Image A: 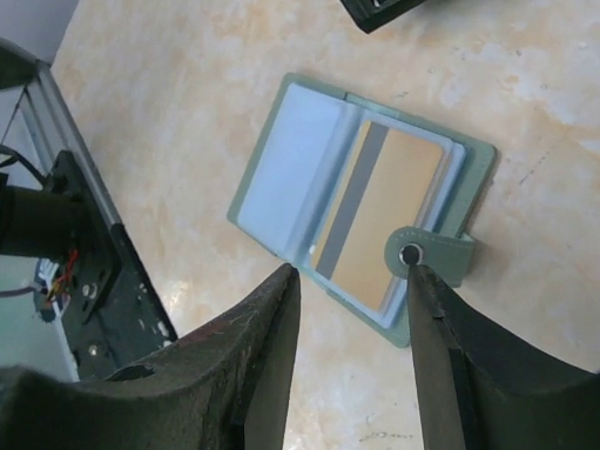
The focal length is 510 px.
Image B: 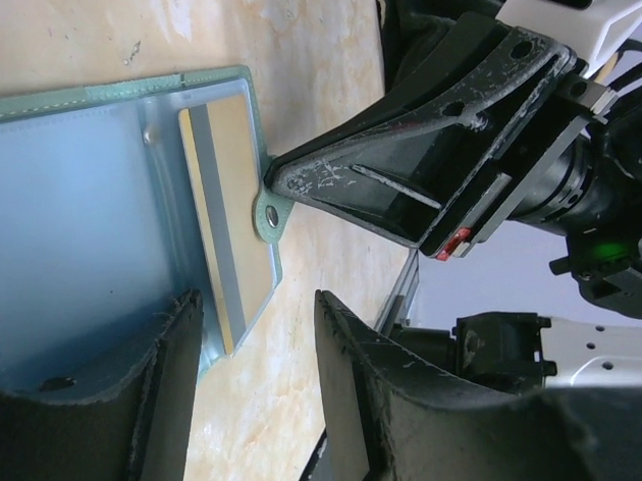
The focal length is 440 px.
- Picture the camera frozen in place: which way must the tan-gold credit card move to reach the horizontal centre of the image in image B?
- Right.
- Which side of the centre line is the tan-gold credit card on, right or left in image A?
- Right.
